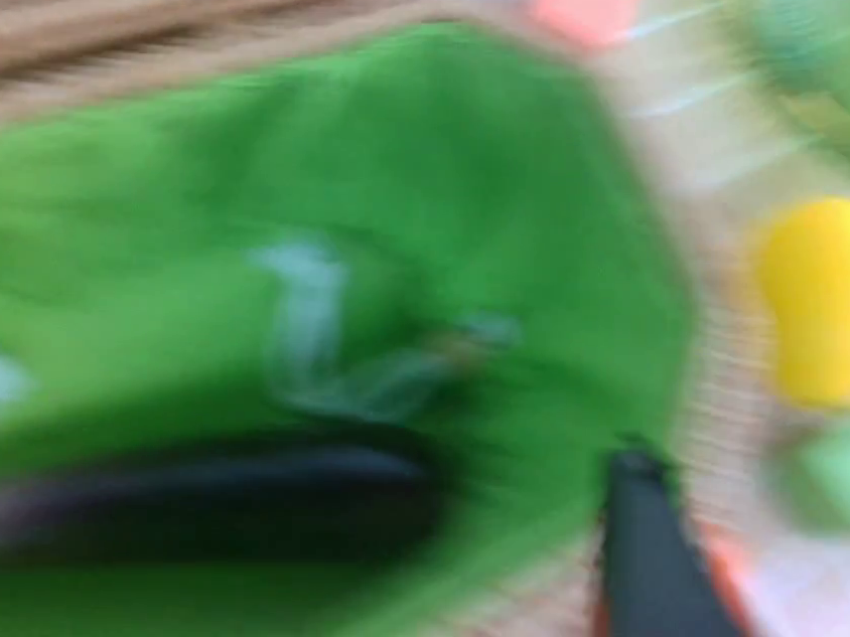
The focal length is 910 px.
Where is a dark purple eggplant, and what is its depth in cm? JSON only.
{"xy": [302, 494], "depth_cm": 26.2}
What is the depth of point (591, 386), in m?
0.264
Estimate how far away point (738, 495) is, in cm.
36.2
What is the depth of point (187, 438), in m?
0.274
